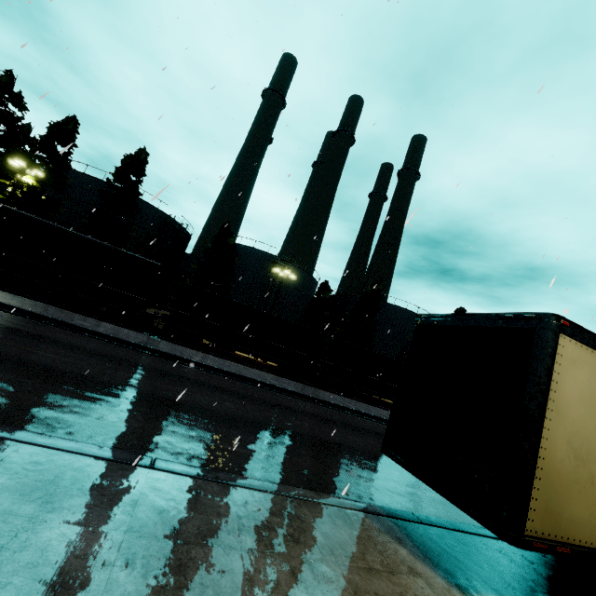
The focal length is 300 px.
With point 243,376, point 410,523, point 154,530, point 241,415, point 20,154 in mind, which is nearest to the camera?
point 154,530

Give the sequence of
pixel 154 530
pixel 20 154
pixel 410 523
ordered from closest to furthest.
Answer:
1. pixel 154 530
2. pixel 410 523
3. pixel 20 154

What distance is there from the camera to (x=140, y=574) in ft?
8.02

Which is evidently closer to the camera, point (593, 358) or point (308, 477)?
point (593, 358)

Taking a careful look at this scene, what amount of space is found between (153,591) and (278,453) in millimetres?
4990

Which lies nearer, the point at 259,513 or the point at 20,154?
the point at 259,513

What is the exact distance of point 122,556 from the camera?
8.38 feet

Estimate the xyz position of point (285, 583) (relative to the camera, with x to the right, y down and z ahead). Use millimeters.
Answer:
(-121, 2741, 2861)

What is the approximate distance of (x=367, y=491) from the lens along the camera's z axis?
659 centimetres

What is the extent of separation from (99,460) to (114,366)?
276 inches

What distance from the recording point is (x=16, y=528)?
8.12ft

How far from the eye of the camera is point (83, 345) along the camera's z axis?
37.2ft

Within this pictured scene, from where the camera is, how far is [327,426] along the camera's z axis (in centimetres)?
1175

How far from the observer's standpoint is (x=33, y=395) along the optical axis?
569 centimetres

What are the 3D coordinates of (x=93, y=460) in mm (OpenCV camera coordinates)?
(-2598, 2065, 3787)

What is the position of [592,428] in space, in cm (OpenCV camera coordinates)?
(397, 176, 402)

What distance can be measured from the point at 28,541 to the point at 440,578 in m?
4.52

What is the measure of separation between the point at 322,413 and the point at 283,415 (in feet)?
13.2

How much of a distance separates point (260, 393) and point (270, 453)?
7316 millimetres

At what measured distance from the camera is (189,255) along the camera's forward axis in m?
58.7

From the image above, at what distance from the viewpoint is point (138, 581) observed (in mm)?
2375

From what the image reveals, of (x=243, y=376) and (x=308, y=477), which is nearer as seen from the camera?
(x=308, y=477)

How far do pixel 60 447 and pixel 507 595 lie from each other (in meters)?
6.13
